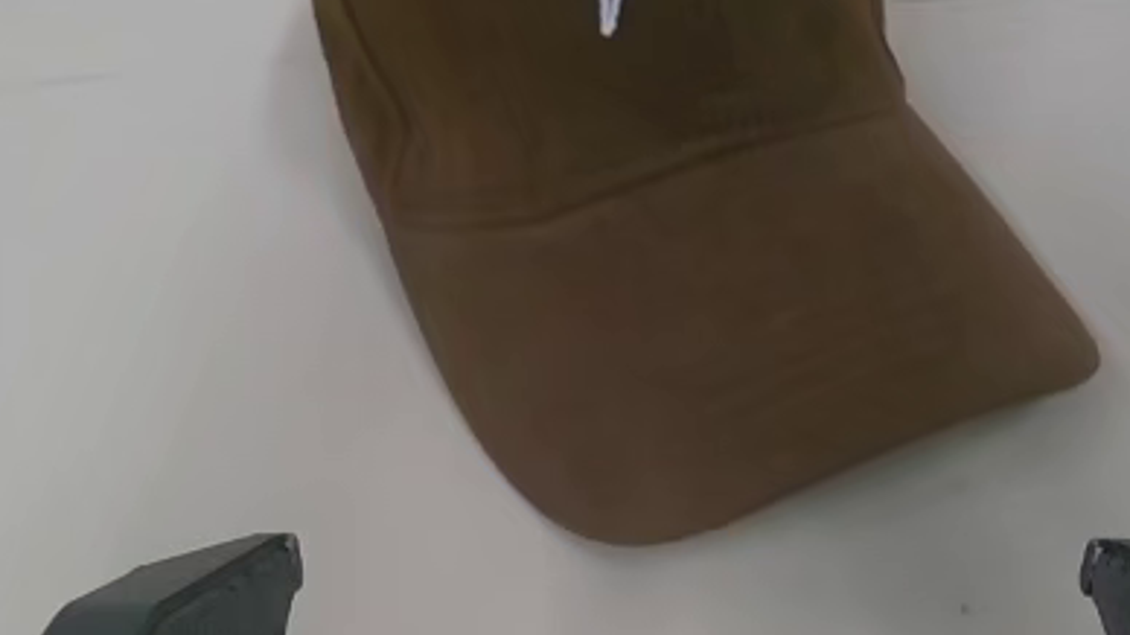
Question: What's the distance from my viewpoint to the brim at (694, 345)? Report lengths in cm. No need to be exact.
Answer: 27 centimeters

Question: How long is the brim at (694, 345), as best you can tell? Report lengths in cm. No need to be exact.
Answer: 15 centimeters

